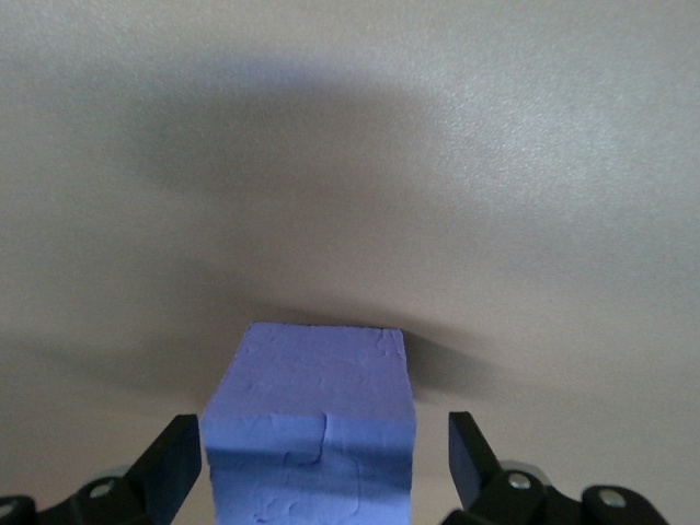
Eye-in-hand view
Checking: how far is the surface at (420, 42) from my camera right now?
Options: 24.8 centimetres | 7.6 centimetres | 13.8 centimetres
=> 13.8 centimetres
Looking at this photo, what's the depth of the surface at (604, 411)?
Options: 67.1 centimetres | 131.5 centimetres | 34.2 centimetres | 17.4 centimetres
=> 17.4 centimetres
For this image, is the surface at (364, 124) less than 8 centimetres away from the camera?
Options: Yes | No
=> No
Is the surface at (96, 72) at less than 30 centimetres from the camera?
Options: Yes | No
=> Yes
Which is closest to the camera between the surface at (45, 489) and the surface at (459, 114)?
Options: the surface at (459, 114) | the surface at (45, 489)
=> the surface at (459, 114)
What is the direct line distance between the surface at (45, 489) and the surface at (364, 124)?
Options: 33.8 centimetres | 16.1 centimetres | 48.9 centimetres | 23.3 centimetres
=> 23.3 centimetres
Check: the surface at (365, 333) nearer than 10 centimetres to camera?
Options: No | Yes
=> No
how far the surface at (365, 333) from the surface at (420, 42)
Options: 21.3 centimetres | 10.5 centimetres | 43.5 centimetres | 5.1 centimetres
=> 10.5 centimetres
